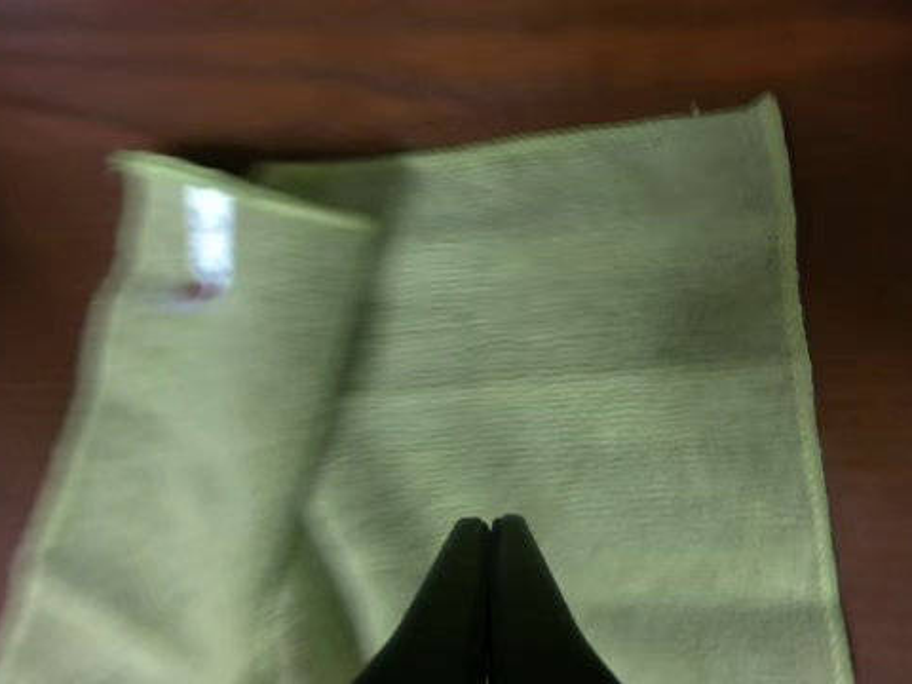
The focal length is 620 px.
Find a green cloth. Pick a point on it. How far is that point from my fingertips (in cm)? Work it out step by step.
Where the fingertips would meet: pixel (485, 565), depth ≈ 9.5 cm
Green cloth: pixel (498, 341), depth ≈ 16.8 cm
Forward = object depth − fingertip depth = 16.8 − 9.5 = 7.3 cm
Right of the fingertips ≈ 0.4 cm
Down from the fingertips ≈ -3.4 cm
Straight-line distance = √(forward² + right² + down²) = √(7.3² + 0.4² + (-3.4)²) = 8.1 cm
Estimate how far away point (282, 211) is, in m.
0.17
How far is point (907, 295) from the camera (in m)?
0.15
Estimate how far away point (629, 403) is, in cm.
16.1
